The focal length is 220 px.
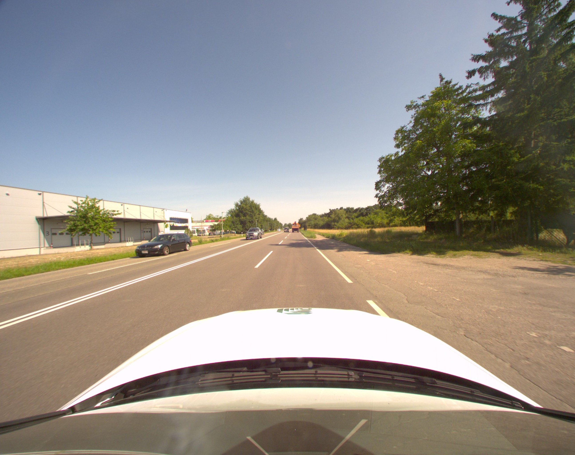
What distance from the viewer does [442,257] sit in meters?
10.3

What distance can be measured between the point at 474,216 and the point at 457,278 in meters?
13.8

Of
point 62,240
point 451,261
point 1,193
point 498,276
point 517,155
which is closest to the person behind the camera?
point 498,276

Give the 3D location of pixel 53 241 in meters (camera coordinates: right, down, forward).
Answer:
(-37.49, 2.32, 33.86)

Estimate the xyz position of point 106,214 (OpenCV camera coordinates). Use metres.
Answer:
(-19.89, -1.23, 23.07)

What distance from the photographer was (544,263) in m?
7.82

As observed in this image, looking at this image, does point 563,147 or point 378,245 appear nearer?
point 563,147

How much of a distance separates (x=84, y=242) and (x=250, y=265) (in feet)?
152

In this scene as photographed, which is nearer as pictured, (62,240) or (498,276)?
(498,276)

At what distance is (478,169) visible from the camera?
1491cm

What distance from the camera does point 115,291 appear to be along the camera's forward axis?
538 cm

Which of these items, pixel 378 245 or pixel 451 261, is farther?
pixel 378 245

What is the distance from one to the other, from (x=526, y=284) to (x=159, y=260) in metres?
14.7

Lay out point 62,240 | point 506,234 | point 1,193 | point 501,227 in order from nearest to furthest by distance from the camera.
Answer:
point 506,234, point 501,227, point 1,193, point 62,240

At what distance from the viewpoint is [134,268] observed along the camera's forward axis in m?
9.25

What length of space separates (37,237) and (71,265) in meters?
33.3

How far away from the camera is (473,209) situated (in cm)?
1590

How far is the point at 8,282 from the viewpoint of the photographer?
25.3 feet

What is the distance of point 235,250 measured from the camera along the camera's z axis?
50.3 ft

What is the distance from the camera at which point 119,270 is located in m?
8.77

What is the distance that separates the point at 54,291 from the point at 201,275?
12.0 feet

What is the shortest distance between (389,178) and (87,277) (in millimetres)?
20335

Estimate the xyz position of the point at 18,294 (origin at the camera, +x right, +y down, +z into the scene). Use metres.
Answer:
(-7.30, 1.81, 5.75)
